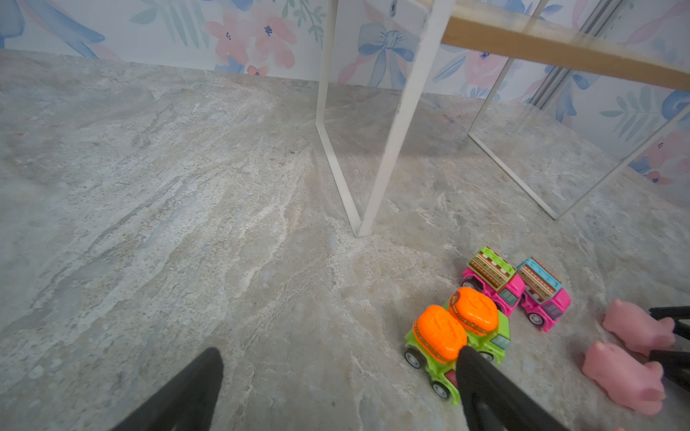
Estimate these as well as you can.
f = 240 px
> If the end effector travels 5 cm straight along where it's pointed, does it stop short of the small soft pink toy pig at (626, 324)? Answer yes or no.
Yes.
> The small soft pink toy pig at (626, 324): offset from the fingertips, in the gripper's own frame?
Right by 25.1 cm, down by 8.2 cm, forward by 8.5 cm.
